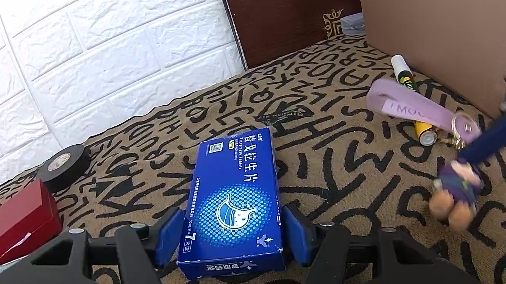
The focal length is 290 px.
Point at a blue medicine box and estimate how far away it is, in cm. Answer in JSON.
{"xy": [236, 189], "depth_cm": 15.3}
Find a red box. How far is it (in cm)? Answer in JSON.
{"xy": [21, 227], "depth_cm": 17.6}
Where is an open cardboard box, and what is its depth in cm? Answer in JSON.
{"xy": [433, 27], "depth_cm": 22.6}
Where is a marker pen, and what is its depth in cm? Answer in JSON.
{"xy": [407, 79], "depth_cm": 23.0}
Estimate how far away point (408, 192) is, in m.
0.133
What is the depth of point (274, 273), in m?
0.124
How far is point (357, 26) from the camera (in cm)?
39.6
